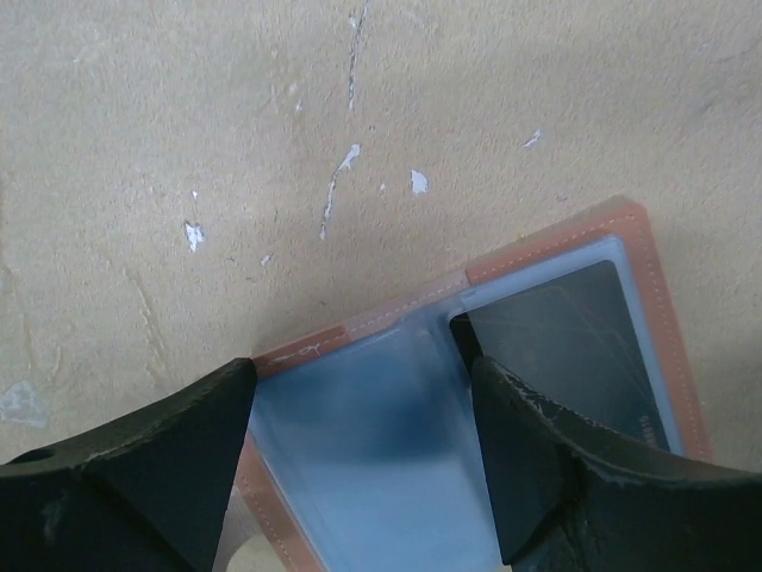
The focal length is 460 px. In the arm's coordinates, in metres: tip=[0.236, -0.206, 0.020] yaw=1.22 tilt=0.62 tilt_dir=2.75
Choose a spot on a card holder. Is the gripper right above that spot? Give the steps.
Card holder: pixel (357, 447)
Spot straight below the gripper: (361, 361)
Gap right in the image: about -0.002 m
Gap up in the image: about -0.033 m
Image right, in the arm's axes = (cos(yaw), sin(yaw)) = (cos(1.22), sin(1.22)) = (0.344, 0.939)
Image up, in the arm's axes = (-sin(yaw), cos(yaw)) = (-0.939, 0.344)
Move = gap right * image right + gap up * image up = -0.002 * (0.344, 0.939) + (-0.033) * (-0.939, 0.344) = (0.030, -0.013) m
Target = tip + move = (0.236, -0.206) + (0.030, -0.013) = (0.266, -0.219) m
Distance to move = sqrt(0.030^2 + (-0.013)^2) = 0.033 m
Lined up (within 0.02 m)? 0.033 >= 0.02, so no
